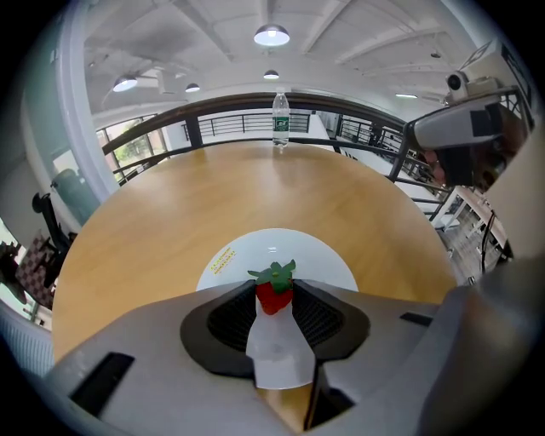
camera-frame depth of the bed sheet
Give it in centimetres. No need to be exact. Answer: I can't find the bed sheet in this picture.
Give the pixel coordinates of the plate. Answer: (282, 247)
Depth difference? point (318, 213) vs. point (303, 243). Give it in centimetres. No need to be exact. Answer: 5cm
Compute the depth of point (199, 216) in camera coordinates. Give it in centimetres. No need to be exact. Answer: 19cm
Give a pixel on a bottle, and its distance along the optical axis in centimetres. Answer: (280, 119), 40cm
